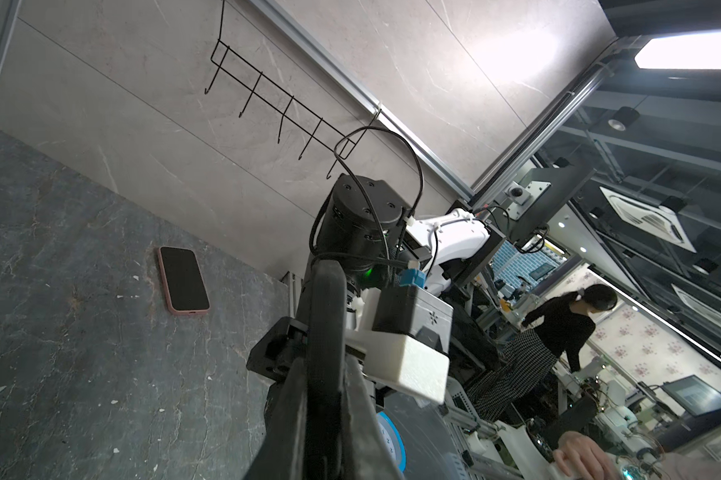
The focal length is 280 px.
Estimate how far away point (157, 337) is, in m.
0.432
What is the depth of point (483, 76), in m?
0.647
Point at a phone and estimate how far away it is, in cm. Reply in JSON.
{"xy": [185, 288], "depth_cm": 52.5}
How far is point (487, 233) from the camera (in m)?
0.433
